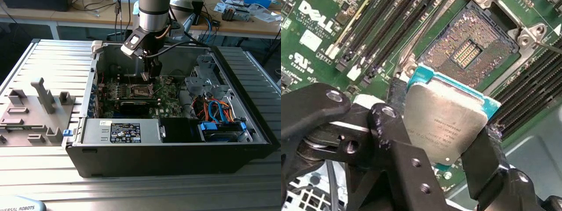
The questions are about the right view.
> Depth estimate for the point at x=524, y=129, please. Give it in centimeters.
26.0 cm.
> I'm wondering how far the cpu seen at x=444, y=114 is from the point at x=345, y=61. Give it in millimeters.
111 mm.
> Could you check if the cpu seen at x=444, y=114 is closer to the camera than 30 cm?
Yes.
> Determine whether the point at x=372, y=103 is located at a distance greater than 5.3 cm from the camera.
Yes.
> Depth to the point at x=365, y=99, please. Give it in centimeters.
12.7 cm.
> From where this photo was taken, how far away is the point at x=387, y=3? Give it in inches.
8.2 in.
